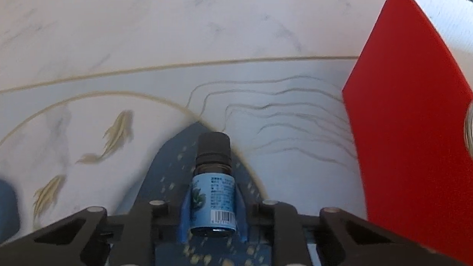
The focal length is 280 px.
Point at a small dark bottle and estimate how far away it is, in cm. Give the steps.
Pixel: (212, 186)
Edge pixels: (191, 184), (234, 184)
Size in pixels = 234 − 191 = 43 px
Physical size ≈ 2.1 cm
Distance = focal length × physical size ÷ size in pixels = 280 × 2.1 ÷ 43 = 13.7 cm
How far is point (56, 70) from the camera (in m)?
0.234
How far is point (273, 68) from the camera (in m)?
0.227
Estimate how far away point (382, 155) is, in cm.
15.1
